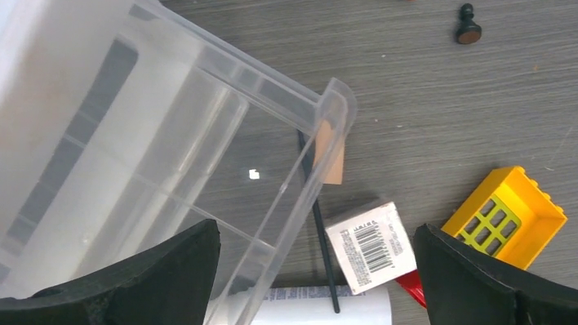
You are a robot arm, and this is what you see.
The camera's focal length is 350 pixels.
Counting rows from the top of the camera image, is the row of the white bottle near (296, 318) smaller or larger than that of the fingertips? larger
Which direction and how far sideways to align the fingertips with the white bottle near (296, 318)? 0.7 inches to the left
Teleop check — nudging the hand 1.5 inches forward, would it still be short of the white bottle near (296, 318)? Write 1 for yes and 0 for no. 0
